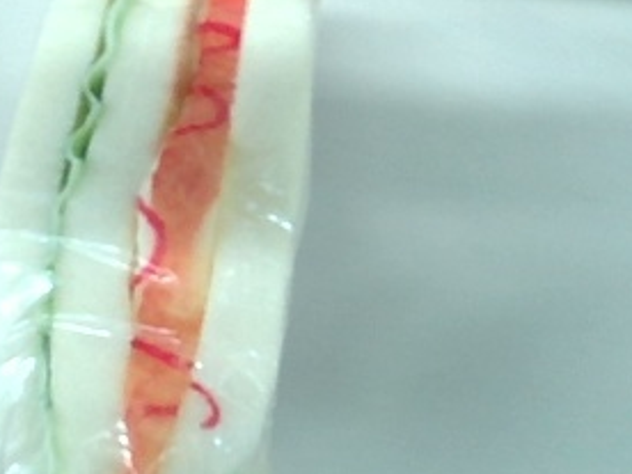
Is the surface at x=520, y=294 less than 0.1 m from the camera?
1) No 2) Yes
1

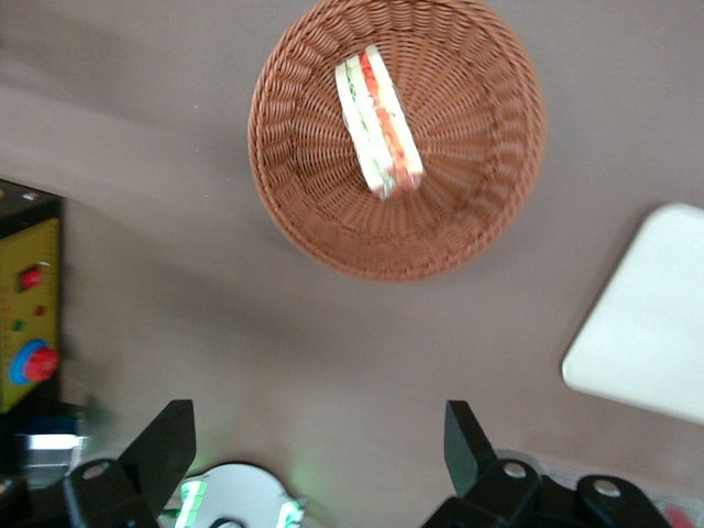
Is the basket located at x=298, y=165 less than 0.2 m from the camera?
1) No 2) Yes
1

